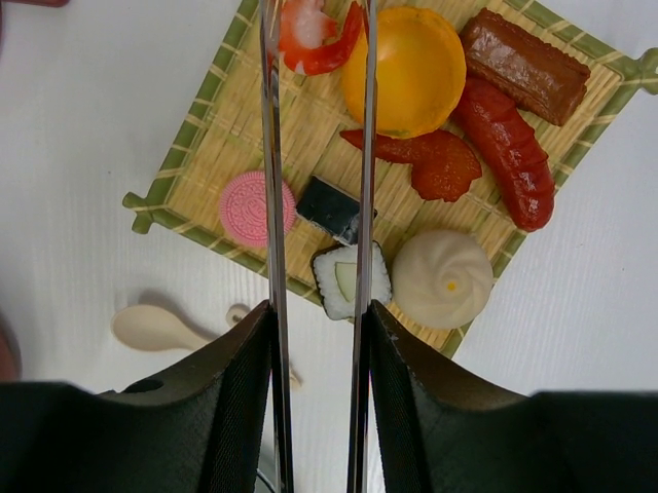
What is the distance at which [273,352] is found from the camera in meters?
0.130

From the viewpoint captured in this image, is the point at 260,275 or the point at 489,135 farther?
the point at 260,275

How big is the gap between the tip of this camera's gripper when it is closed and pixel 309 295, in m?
0.106

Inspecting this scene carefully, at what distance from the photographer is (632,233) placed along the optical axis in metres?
0.263

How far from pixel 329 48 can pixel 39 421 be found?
0.690 feet

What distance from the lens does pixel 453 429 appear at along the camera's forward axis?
4.8cm

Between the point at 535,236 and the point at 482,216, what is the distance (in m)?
0.042

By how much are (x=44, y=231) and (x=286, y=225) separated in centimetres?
15.3

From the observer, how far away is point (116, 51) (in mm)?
227

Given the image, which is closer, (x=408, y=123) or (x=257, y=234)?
(x=408, y=123)

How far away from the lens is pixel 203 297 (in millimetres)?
263

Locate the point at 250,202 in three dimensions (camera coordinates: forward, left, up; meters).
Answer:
(0.234, 0.045, 0.027)

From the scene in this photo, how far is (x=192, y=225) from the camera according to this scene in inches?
9.19

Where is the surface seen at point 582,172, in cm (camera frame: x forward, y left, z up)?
(25.1, -16.0, 4.9)

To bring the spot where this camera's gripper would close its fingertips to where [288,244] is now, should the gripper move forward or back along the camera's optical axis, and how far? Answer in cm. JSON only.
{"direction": "forward", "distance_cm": 9.9}

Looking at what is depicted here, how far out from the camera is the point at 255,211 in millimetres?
235

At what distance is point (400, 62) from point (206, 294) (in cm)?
18.0

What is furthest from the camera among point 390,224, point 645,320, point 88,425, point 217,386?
point 645,320

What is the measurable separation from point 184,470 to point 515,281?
25.6cm

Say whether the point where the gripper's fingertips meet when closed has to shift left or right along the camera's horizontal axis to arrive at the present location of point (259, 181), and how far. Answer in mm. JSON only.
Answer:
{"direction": "left", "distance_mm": 36}

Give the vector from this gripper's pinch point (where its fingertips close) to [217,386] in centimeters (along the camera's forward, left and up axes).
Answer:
(-7.8, 1.6, -0.4)

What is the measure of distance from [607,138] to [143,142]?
0.930 feet

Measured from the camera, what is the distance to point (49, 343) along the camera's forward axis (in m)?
0.267

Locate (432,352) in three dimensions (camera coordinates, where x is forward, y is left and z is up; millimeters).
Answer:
(96, -25, -25)

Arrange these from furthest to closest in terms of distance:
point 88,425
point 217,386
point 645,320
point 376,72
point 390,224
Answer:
point 645,320 → point 390,224 → point 376,72 → point 217,386 → point 88,425

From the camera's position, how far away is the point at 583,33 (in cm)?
21.8
